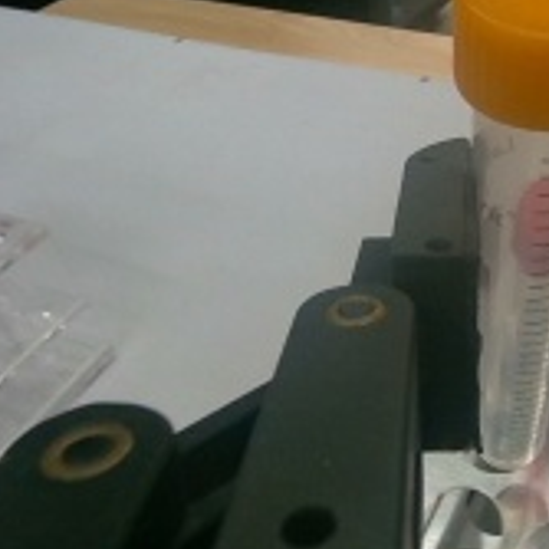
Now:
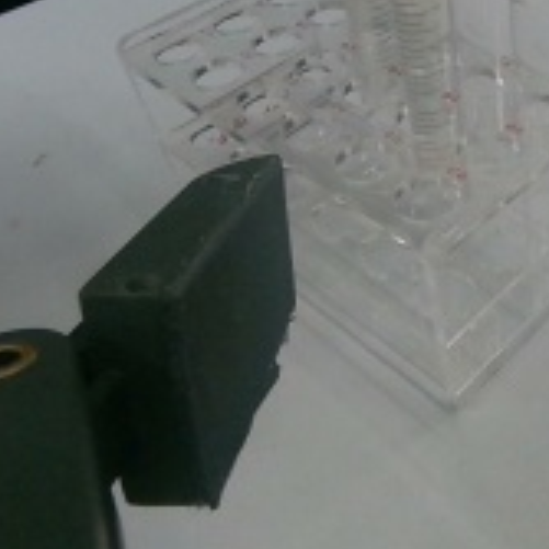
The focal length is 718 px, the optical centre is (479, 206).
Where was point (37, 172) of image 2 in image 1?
out of view
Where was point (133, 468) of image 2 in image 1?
on the gripper
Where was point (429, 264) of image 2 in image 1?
out of view
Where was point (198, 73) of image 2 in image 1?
out of view
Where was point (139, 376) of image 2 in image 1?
on the gripper
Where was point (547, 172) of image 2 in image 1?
out of view
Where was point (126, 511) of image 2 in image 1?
out of view
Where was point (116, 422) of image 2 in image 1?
on the gripper
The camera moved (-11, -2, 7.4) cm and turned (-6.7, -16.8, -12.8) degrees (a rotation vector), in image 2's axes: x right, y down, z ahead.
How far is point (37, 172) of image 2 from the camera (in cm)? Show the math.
In image 1: out of view, so can't triangulate
Depth ≈ 31.3 cm
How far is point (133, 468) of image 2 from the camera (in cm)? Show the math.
In image 1: it moves with the camera, so can't triangulate
Depth ≈ 7.3 cm
